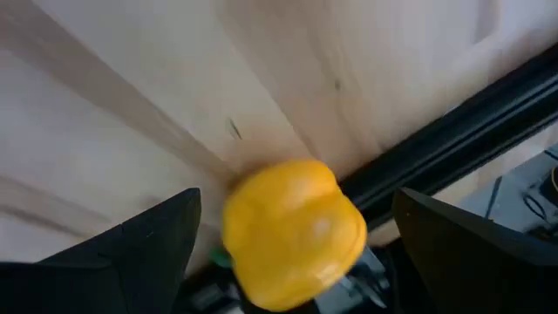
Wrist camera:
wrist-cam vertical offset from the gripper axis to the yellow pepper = Down: 32 mm
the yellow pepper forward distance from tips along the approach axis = 29 mm
